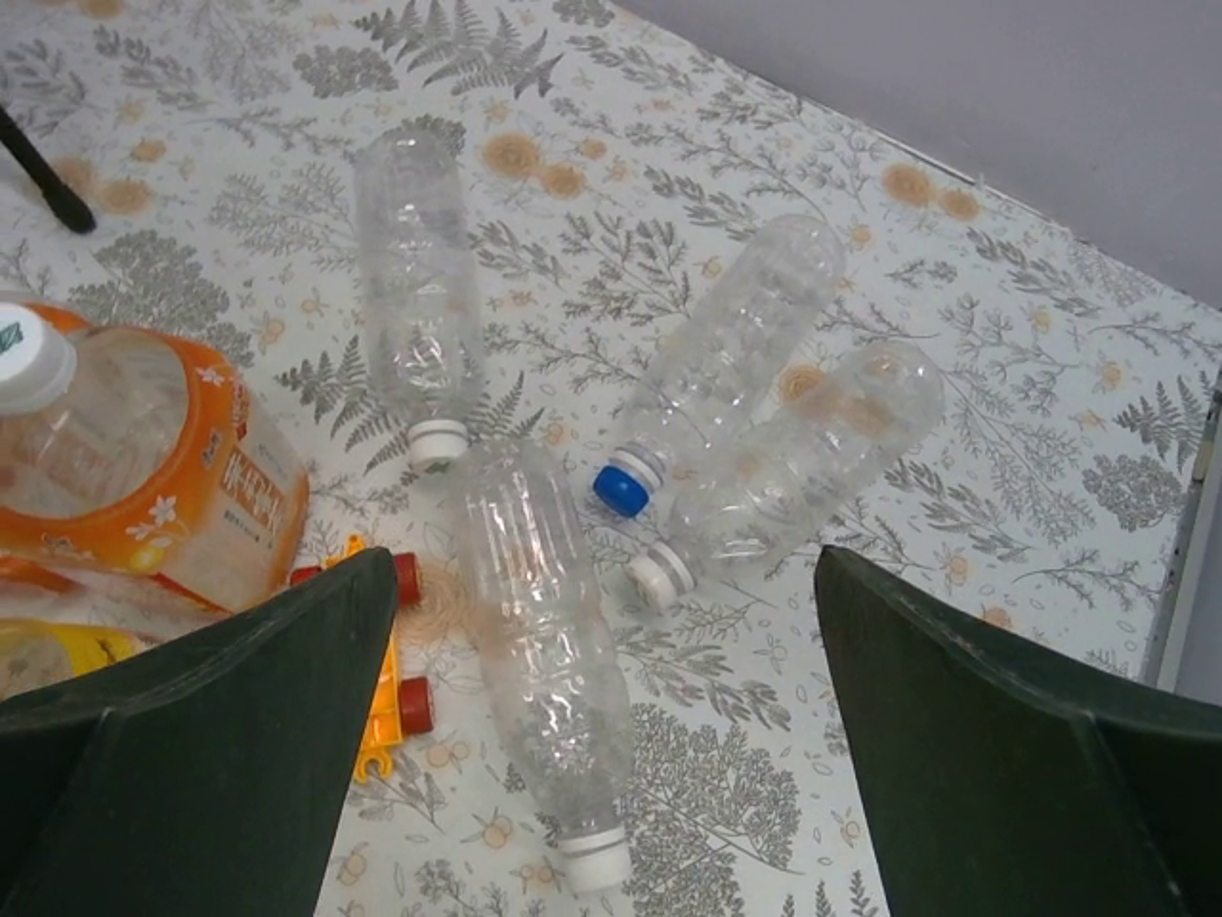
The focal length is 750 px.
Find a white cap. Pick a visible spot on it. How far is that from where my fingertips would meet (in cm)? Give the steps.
Where the fingertips would meet: at (604, 563), depth: about 14.9 cm
White cap: at (35, 354), depth: about 21.9 cm
Ahead = object depth - fingertip depth = 21.9 - 14.9 = 7.0 cm
Right of the fingertips: about -16.9 cm
Down from the fingertips: about -5.2 cm
Straight-line distance = sqrt(ahead^2 + right^2 + down^2) = sqrt(7.0^2 + (-16.9)^2 + (-5.2)^2) = 19.0 cm
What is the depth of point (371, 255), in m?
0.468
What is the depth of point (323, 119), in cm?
51.6
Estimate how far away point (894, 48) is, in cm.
53.5
